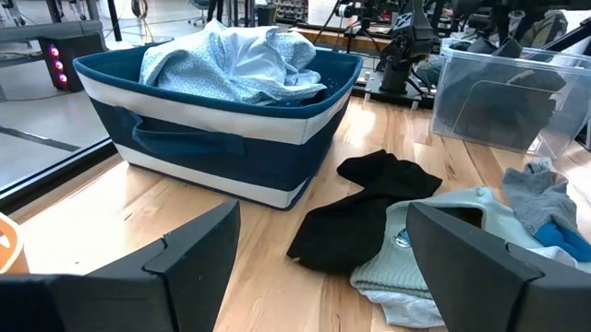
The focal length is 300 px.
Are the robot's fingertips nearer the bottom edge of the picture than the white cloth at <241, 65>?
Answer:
Yes.
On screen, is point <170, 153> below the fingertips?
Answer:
No.
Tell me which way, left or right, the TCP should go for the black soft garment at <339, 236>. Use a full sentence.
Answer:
With the gripper as reference, the black soft garment at <339, 236> sits to the right.
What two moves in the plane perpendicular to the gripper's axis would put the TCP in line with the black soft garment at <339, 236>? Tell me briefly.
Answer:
Go 29 mm right and 105 mm down.
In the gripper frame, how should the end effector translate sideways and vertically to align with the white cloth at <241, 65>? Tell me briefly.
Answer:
The gripper should go 78 mm left and 51 mm up.
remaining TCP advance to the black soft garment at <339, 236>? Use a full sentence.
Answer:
Only counting the approach direction, the black soft garment at <339, 236> is forward of the fingertip plane by 153 mm.
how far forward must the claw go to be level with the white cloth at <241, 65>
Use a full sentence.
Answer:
In the pointing direction, the distance still to close between the jaws and the white cloth at <241, 65> is 279 mm.
